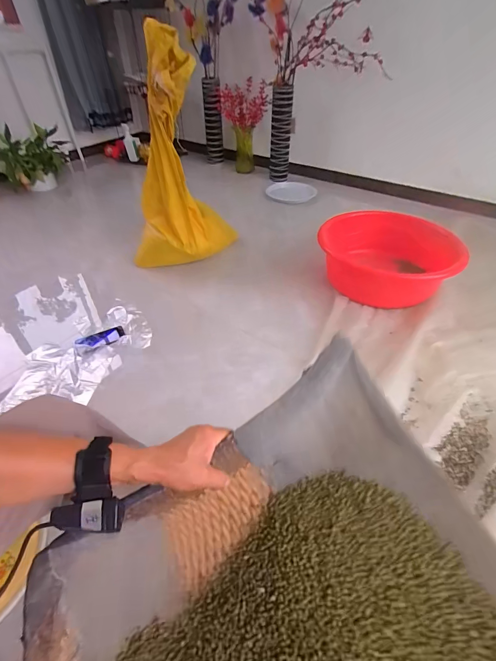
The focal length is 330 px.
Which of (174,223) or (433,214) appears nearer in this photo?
(174,223)

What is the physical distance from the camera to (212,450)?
413 millimetres

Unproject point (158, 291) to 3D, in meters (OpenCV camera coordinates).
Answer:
(-0.378, -0.166, 1.405)

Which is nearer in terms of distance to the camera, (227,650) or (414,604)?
(414,604)

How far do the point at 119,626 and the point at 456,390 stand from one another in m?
0.983

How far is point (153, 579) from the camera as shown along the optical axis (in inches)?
17.87

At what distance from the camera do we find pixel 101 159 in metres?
2.431

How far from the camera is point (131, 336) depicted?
1133mm

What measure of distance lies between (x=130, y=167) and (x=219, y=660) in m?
2.663

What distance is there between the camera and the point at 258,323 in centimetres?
115.4

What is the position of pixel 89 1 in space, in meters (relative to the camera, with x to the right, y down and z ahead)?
(-0.855, -1.782, 1.801)

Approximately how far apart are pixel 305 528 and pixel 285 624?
0.315ft

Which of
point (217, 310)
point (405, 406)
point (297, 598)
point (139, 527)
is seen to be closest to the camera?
point (297, 598)

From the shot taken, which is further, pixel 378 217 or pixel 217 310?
pixel 378 217

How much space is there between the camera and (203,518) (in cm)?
45.3

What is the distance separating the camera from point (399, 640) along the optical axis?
1.048ft

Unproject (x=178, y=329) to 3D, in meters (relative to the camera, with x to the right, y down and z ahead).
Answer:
(-0.252, -0.004, 1.201)

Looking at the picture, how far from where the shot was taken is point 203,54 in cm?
185.6

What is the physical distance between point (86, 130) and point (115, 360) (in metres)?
2.017

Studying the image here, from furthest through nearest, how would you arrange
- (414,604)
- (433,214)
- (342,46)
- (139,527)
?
(433,214), (342,46), (139,527), (414,604)

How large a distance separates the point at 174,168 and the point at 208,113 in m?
1.398

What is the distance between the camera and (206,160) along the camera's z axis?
2453 mm

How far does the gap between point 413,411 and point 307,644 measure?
28.76 inches
